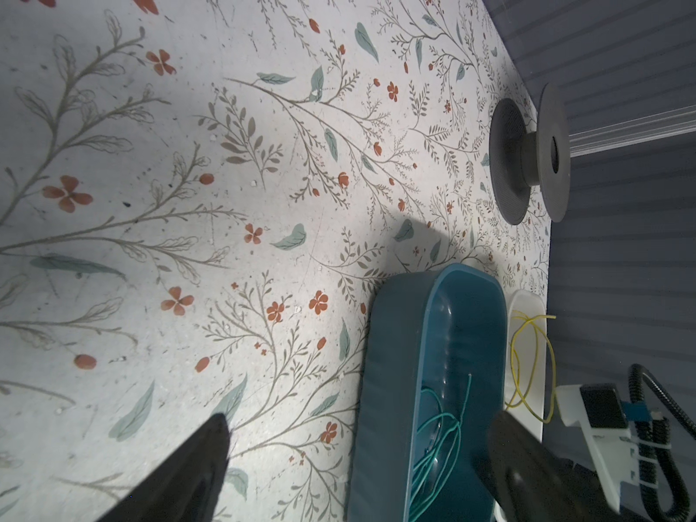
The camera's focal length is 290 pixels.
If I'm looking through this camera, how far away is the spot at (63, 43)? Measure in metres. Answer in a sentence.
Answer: The spot at (63, 43) is at a depth of 0.131 m.
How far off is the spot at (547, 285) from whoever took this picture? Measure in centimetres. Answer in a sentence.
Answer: The camera sees the spot at (547, 285) at a depth of 66.1 cm.
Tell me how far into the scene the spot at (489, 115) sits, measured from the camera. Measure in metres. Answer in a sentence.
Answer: The spot at (489, 115) is at a depth of 0.434 m.
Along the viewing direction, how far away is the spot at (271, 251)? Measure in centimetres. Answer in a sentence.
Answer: Measured from the camera, the spot at (271, 251) is 19.6 cm away.
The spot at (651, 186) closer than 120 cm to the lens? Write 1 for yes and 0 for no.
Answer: 1
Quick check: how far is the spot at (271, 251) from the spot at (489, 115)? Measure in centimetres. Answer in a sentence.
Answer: The direct distance between the spot at (271, 251) and the spot at (489, 115) works out to 40.7 cm.
